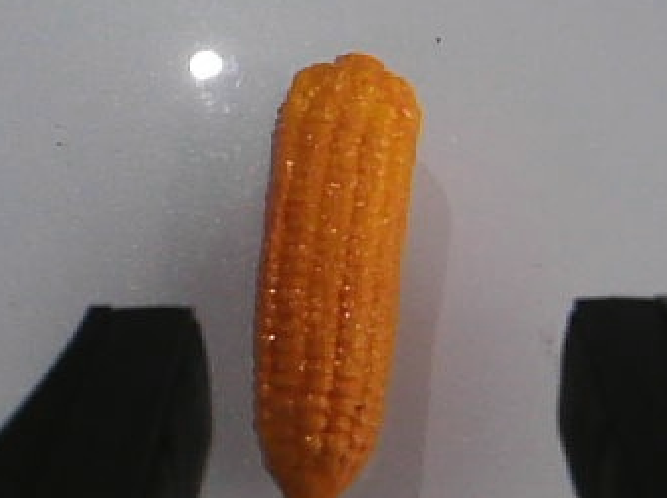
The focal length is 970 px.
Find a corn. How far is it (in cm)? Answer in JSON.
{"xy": [349, 125], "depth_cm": 29.5}
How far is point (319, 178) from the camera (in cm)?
28.9
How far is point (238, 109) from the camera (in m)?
0.35
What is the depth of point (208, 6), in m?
0.37
